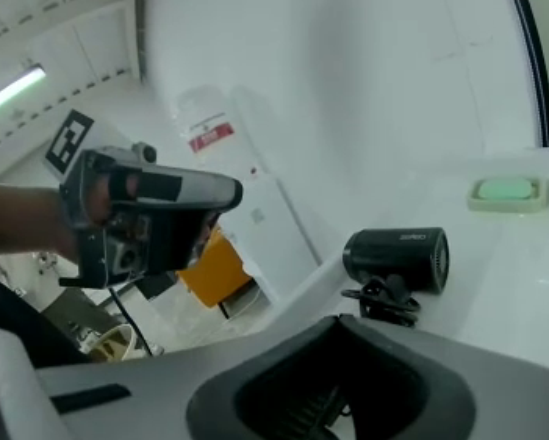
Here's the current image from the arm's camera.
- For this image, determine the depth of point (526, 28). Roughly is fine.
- About 18cm
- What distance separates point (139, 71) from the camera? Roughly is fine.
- About 270cm
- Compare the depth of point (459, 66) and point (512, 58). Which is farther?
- Point (459, 66)
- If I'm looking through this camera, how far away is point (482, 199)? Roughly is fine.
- About 27cm
